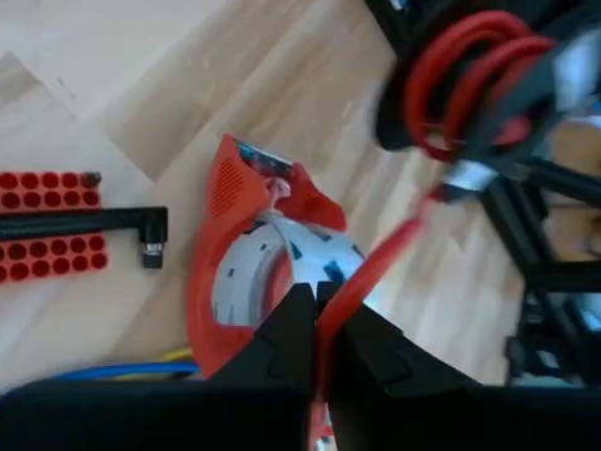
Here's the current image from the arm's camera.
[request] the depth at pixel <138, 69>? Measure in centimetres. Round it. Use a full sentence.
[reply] The estimated depth of pixel <138, 69> from the camera is 22 cm.
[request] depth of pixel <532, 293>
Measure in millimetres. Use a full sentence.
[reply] From where the picture was taken, pixel <532, 293> is about 569 mm away.
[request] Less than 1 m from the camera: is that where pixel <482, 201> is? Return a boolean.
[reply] True
